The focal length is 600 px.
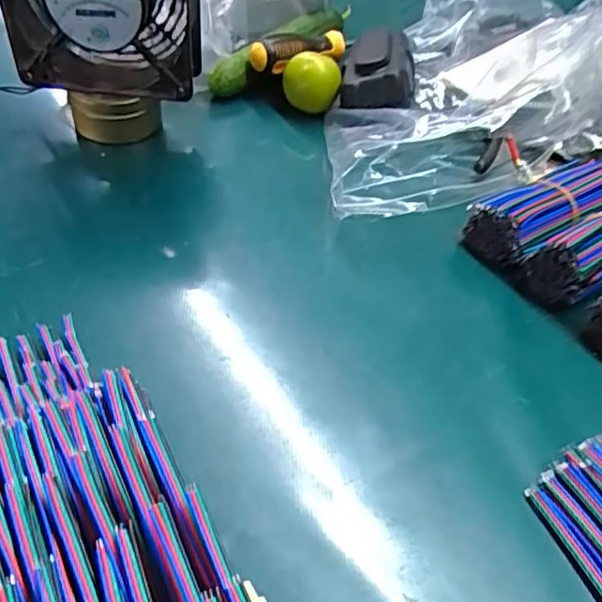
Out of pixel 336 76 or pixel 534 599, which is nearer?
pixel 534 599

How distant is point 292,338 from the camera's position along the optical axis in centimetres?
32.9

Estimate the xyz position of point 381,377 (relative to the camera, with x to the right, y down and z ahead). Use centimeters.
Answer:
(4.1, 4.0, 31.2)

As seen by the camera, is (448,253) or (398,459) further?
(448,253)

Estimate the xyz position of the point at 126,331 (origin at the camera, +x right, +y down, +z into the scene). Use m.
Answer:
(-0.094, 0.016, 0.317)

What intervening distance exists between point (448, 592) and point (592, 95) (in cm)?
34.9

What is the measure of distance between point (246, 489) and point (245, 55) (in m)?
0.344

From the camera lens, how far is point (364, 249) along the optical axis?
37.8 cm

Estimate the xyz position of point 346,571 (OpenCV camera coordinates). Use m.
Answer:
(0.018, 0.110, 0.240)

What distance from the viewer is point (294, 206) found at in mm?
399

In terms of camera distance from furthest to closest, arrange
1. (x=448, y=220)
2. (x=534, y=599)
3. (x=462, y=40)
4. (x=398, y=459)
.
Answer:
(x=462, y=40) > (x=448, y=220) > (x=398, y=459) > (x=534, y=599)

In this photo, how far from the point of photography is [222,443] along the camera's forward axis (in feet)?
0.895

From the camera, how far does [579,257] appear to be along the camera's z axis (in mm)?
333

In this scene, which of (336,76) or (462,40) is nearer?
(336,76)

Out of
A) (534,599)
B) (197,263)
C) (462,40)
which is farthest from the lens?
(462,40)

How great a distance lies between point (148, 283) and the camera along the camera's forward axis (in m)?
0.343

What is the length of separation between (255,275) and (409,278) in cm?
9.2

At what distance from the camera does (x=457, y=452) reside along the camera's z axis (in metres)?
0.286

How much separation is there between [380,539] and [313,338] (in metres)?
0.115

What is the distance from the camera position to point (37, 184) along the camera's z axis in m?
0.393

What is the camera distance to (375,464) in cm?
27.5

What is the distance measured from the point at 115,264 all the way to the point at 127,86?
5.73 inches

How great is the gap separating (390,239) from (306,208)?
5.8cm
